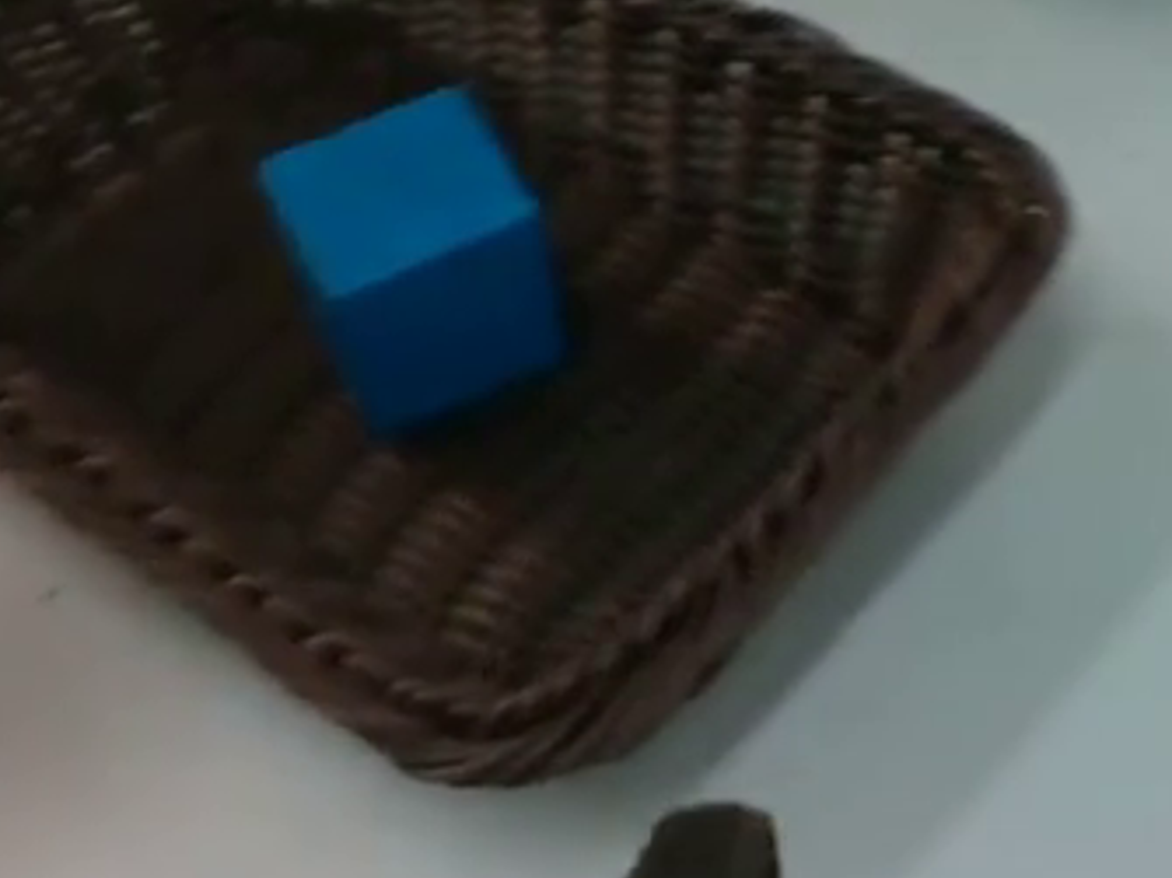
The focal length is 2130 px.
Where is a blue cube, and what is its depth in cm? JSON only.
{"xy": [411, 222], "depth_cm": 46.8}
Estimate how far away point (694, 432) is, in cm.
49.0
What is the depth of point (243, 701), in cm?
46.2
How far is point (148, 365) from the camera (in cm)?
51.6
